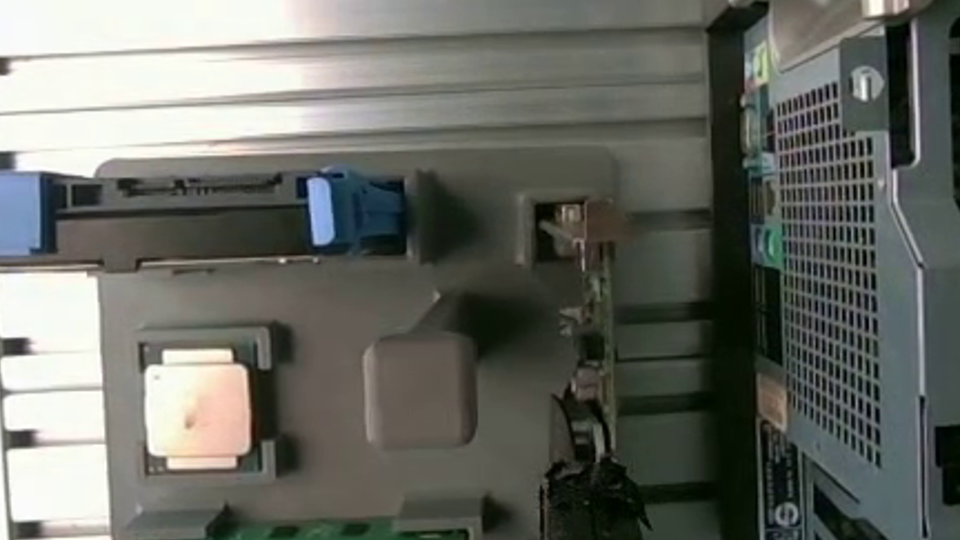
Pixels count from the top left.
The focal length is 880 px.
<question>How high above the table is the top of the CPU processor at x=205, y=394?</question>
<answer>2.3 cm</answer>
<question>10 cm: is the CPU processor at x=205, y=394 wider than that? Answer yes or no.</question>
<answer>No</answer>
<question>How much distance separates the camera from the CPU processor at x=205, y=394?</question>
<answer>35.5 cm</answer>
